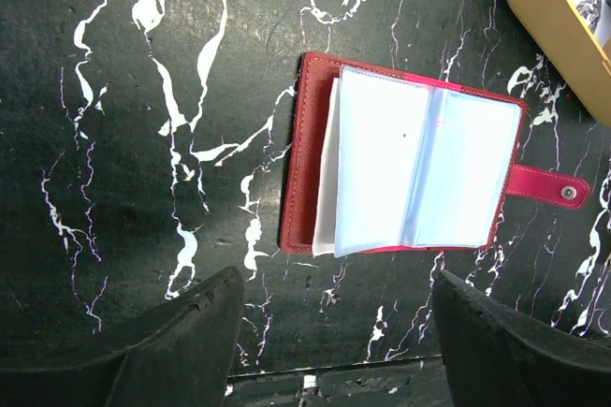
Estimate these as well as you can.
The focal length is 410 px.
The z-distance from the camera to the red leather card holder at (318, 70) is 20 cm.
